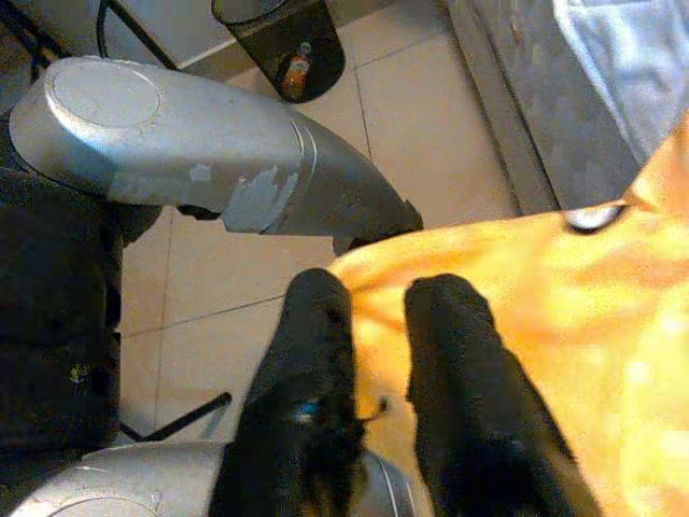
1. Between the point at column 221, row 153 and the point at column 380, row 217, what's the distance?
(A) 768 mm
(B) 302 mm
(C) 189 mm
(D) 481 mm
C
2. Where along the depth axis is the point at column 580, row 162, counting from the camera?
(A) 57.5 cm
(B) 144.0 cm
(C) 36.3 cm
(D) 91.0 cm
C
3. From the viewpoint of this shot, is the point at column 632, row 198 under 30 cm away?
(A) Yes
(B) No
A
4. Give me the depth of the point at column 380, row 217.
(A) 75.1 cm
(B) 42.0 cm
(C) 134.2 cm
B
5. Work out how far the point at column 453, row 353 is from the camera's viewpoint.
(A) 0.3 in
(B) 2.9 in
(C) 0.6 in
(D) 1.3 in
B
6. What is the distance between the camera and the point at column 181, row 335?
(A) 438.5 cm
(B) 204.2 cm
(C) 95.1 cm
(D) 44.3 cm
C
